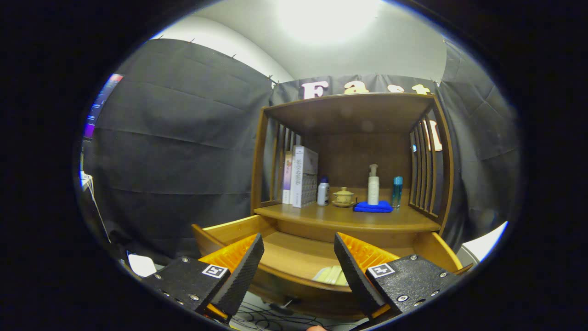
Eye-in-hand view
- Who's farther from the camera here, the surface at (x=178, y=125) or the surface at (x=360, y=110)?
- The surface at (x=178, y=125), it's more distant.
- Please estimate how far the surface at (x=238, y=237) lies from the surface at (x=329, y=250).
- It's about 10.3 inches.
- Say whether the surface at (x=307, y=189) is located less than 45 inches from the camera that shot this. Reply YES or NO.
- YES
